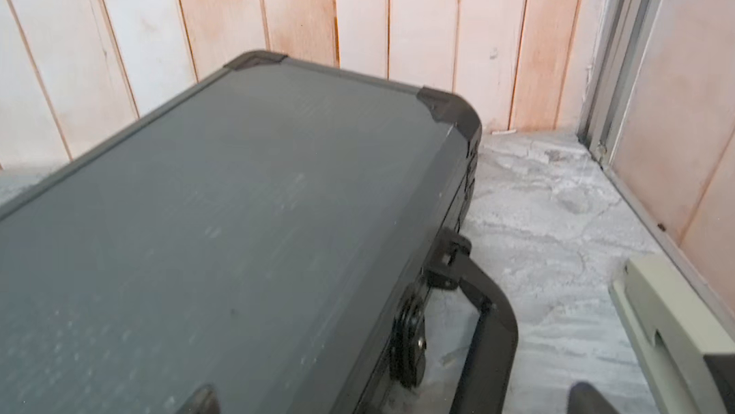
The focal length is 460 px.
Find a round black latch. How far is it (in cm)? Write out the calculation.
Pixel: (407, 330)
Edge pixels: (405, 385), (412, 291)
Apparent size = √((412 − 405)² + (385 − 291)²) = 94 px
Real size ≈ 5.1 cm
Depth = focal length × real size / apparent size = 460 × 5.1 / 94 = 25.0 cm
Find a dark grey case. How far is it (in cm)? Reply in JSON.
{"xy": [221, 256], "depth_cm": 21.9}
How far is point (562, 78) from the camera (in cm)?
49.2
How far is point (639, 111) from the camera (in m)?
0.468
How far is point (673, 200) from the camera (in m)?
0.427
